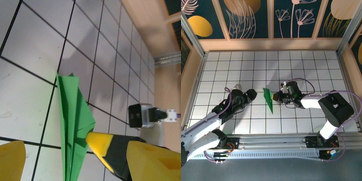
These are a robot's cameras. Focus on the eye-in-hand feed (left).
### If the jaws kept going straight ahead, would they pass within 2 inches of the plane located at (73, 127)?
Nope.

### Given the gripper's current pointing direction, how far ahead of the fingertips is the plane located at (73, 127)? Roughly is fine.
4 inches.

